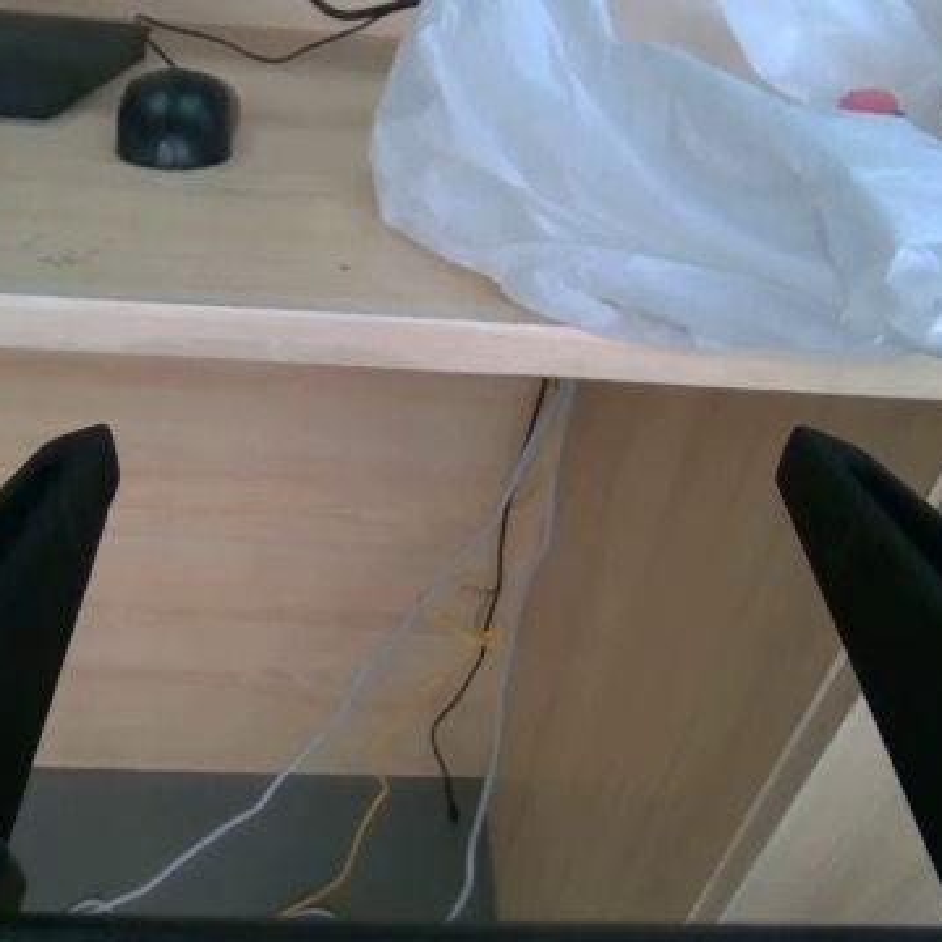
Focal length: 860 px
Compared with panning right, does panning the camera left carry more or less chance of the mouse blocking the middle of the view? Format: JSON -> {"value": "more"}
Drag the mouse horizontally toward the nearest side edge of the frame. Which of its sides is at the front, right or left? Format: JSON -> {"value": "left"}
